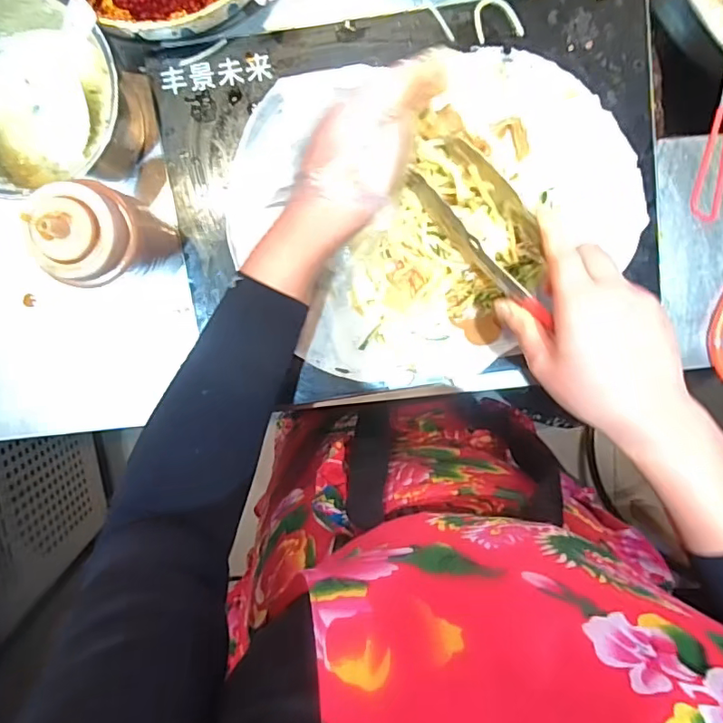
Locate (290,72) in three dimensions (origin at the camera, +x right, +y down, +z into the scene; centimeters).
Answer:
(-5.8, -23.2, 42.7)

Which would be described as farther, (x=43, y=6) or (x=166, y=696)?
(x=43, y=6)

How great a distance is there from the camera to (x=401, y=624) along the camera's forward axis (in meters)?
0.209

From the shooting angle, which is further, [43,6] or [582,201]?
[582,201]

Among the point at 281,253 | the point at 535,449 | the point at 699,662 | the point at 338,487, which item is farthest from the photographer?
the point at 535,449

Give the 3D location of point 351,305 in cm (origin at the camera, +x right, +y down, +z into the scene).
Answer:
(-1.0, -4.7, 45.2)

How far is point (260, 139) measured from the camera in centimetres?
42.8

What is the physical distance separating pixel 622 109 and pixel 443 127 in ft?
0.519

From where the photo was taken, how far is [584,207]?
452 mm

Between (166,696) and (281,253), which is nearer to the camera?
(166,696)

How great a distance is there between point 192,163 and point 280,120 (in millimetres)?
79

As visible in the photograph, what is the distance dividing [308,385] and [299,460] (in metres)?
0.167

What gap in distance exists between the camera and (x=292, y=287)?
1.102ft

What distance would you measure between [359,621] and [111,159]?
40.7 cm

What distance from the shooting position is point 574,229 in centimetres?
45.4

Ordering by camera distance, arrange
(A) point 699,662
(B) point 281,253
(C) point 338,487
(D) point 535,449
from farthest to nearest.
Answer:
(D) point 535,449 → (C) point 338,487 → (B) point 281,253 → (A) point 699,662

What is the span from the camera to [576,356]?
344 millimetres

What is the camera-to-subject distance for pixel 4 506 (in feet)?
2.593

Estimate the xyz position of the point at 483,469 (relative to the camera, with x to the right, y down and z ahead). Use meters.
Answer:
(0.099, 0.088, 0.444)

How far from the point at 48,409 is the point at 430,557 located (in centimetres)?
39.7

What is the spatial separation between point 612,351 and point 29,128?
47.2 centimetres

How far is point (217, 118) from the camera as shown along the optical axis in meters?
0.427

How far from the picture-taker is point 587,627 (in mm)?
218
